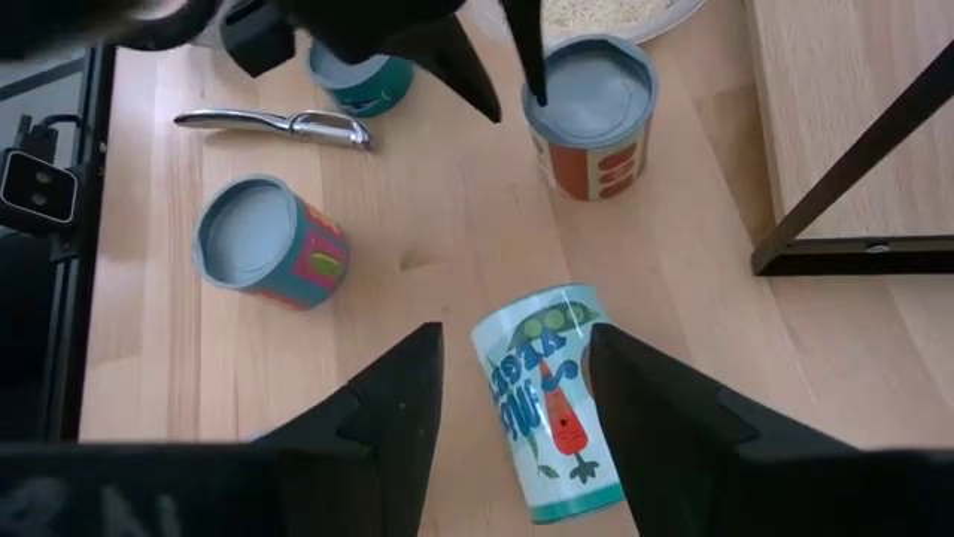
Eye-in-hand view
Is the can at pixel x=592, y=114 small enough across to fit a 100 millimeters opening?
Yes

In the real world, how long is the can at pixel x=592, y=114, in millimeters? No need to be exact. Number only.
81

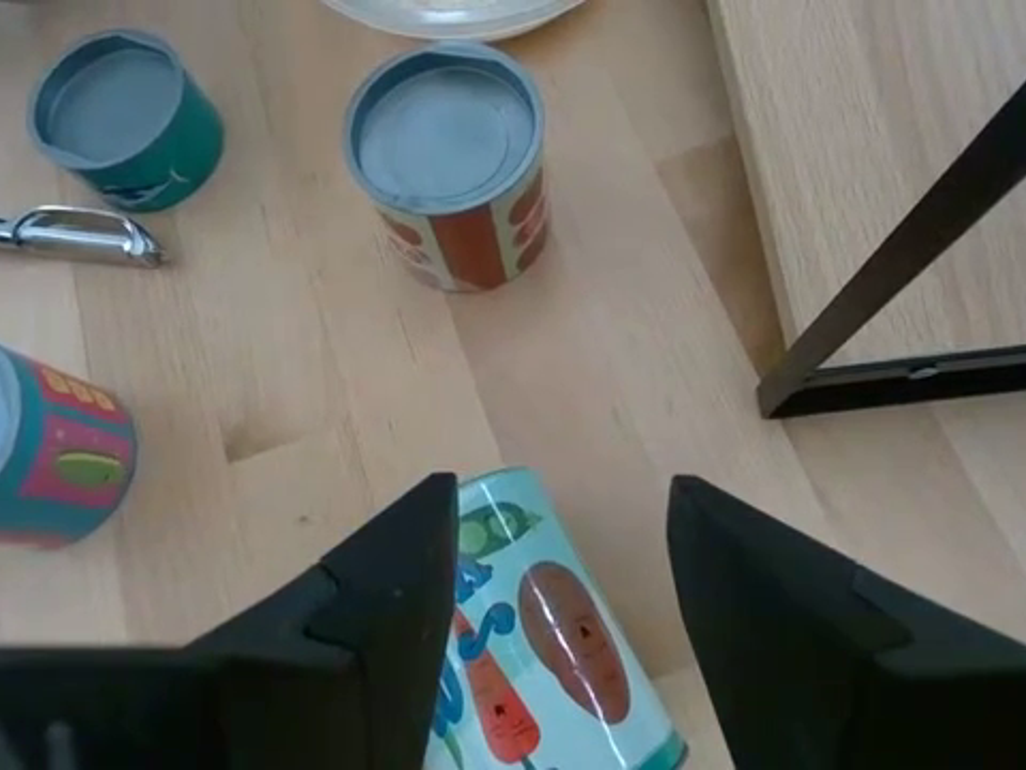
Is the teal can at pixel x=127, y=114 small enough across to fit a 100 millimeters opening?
Yes

